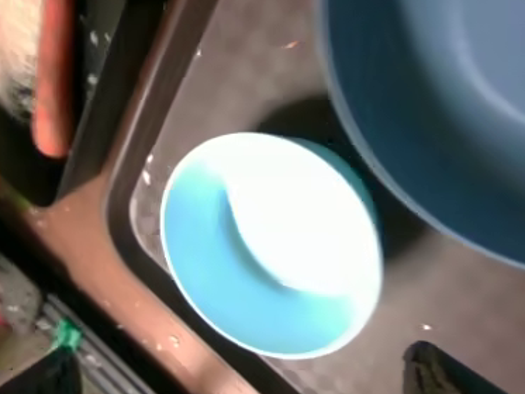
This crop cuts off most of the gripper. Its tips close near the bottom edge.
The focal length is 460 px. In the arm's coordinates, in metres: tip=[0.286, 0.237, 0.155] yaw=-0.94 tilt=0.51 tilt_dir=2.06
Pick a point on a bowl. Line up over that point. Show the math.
Bowl: pixel (273, 248)
Going straight down, the gripper lands at: (373, 210)
Gap right in the picture ≈ -0.064 m
Gap up in the picture ≈ -0.049 m
Picture right, in the arm's axes = (cos(yaw), sin(yaw)) = (cos(-0.94), sin(-0.94)) = (0.590, -0.808)
Picture up, in the arm's axes = (-sin(yaw), cos(yaw)) = (0.808, 0.590)
Move = gap right * picture right + gap up * picture up = -0.064 * (0.590, -0.808) + (-0.049) * (0.808, 0.590) = (-0.077, 0.023) m
New position = tip + move = (0.286, 0.237) + (-0.077, 0.023) = (0.209, 0.260) m
Distance to move = sqrt((-0.077)^2 + 0.023^2) = 0.080 m
Lined up before moving (within 0.02 m)? 0.080 >= 0.02, so no
